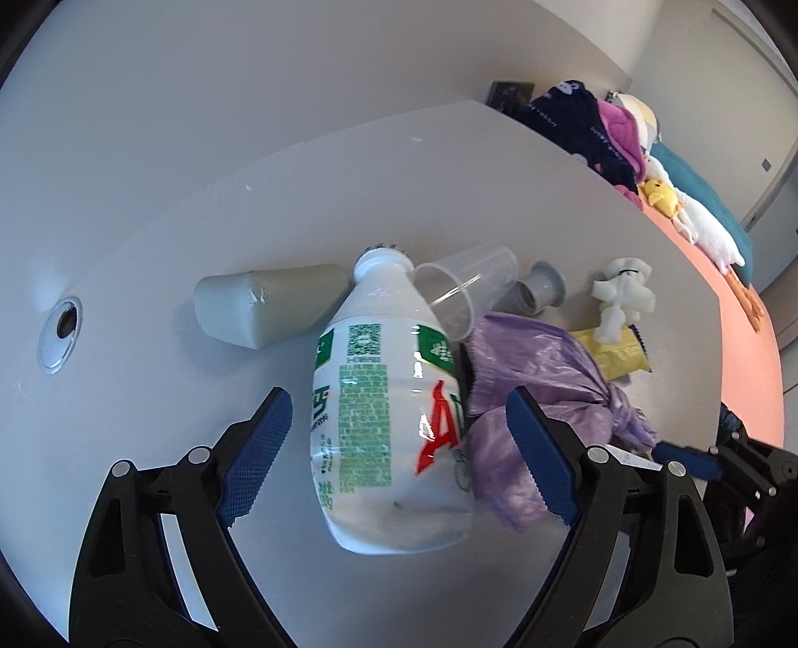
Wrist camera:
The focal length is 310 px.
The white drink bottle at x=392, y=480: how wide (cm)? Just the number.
5.8
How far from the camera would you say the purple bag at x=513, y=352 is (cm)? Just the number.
14.8
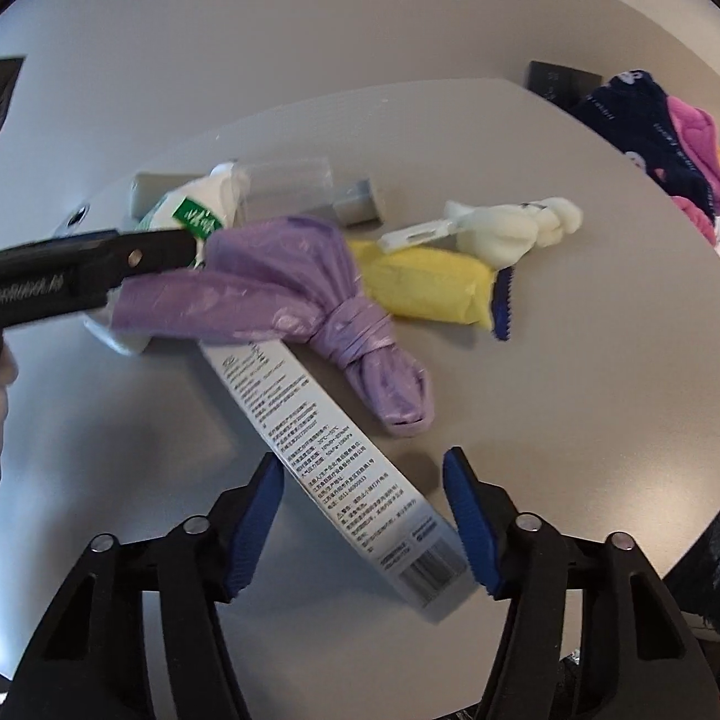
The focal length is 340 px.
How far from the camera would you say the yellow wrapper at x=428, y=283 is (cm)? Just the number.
13.7
